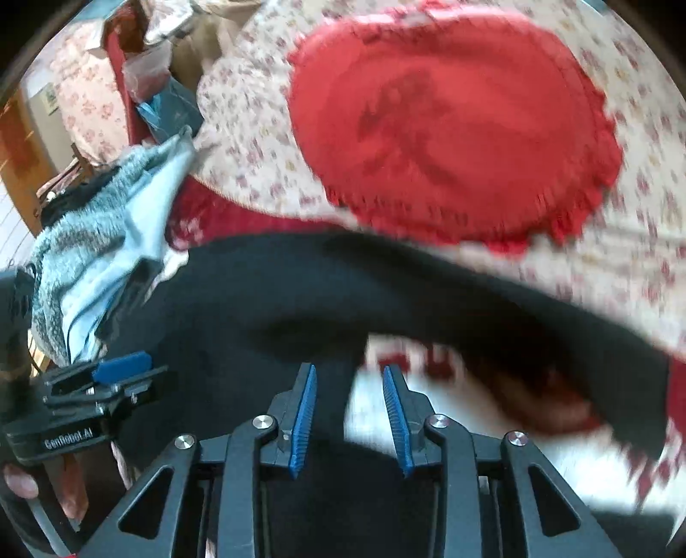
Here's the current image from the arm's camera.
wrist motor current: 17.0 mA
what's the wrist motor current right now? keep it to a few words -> 17.0 mA
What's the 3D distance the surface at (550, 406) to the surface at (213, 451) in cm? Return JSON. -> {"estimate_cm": 18.5}
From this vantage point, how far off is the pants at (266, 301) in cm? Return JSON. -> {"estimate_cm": 19.9}
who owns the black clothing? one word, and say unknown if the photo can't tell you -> unknown
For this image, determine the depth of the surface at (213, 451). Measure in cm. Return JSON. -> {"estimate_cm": 6.6}
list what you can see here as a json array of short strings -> ["red cushion", "floral bedcover", "black garment", "pile of blue fabric", "gripper jaws", "second gripper", "plastic bag"]
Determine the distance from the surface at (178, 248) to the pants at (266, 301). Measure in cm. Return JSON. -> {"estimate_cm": 29.7}
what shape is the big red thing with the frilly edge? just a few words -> roughly oval
